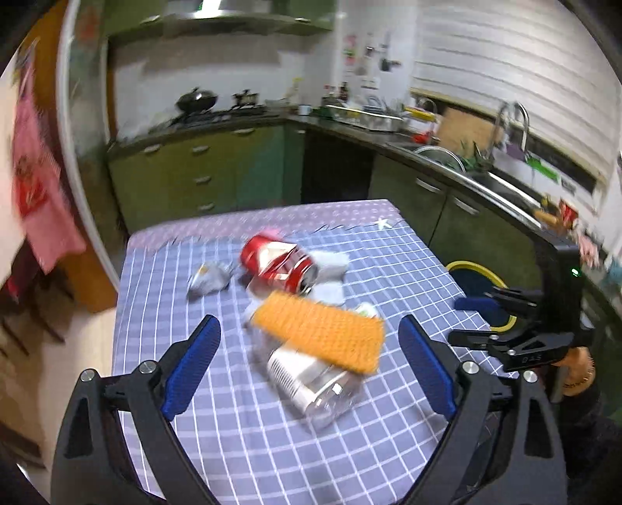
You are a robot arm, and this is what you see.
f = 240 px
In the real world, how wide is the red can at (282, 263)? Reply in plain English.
To grasp the red can at (282, 263), the gripper must open about 7.1 centimetres.
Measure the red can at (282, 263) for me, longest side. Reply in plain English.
The actual length of the red can at (282, 263) is close to 11.9 centimetres.
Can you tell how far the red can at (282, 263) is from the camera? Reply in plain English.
The camera is separated from the red can at (282, 263) by 33.6 centimetres.
